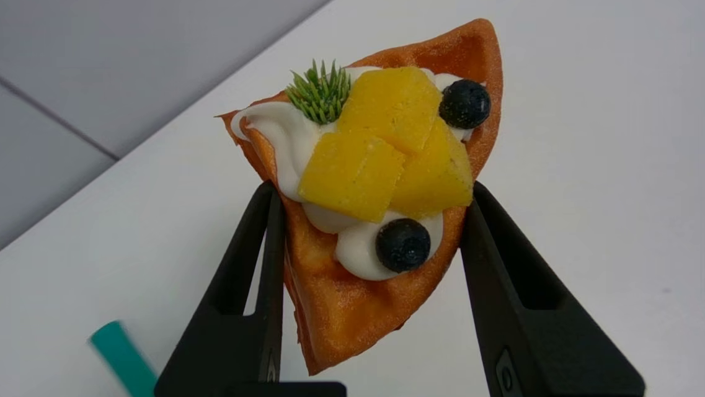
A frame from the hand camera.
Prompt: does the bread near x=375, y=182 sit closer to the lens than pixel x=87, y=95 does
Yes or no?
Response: yes

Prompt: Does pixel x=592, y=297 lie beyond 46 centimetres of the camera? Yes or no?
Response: no

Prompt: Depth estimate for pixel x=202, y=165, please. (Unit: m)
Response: Somewhere near 0.367 metres.

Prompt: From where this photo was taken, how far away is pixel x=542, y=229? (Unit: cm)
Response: Roughly 30.5 centimetres from the viewpoint.

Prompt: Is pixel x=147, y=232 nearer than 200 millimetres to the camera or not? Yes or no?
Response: no

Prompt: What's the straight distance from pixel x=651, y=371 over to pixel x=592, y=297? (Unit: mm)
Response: About 55 millimetres.

